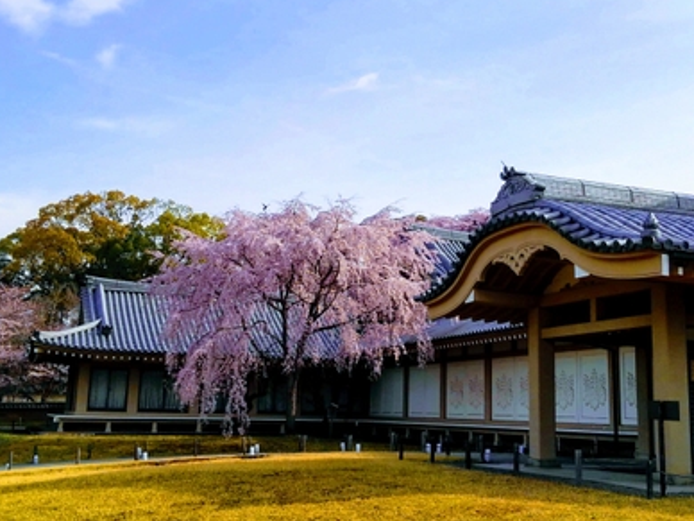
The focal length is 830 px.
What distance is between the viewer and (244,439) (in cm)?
2393

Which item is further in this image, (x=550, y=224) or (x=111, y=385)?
(x=111, y=385)

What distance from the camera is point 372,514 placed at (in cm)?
837

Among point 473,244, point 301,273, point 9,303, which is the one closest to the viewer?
point 473,244

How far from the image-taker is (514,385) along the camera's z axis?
2359 centimetres

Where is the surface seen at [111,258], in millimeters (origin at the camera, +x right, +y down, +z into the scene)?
(-13138, -113, 47187)

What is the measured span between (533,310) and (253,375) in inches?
746

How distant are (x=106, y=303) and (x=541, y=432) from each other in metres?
22.3

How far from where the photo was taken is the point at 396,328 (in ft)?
84.0

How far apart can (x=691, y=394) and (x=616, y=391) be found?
9.88 feet

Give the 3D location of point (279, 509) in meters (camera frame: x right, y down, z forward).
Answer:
(-0.70, 2.61, 8.85)

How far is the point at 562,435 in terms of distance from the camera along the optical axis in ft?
71.7

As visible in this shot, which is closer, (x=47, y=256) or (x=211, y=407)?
(x=211, y=407)

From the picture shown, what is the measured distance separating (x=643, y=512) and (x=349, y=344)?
55.7 ft

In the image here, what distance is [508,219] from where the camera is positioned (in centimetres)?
1179

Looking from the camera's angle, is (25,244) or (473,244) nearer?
(473,244)

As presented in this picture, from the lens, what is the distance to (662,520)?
7810mm

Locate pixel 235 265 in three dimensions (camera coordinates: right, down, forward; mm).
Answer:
(-3278, 153, 24667)

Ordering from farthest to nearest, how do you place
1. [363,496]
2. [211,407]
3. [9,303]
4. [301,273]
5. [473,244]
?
[9,303], [211,407], [301,273], [473,244], [363,496]

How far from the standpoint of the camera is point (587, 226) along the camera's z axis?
35.3 ft

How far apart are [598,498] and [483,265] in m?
4.26

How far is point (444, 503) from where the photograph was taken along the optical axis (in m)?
8.89

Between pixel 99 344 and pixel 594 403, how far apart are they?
56.7 ft
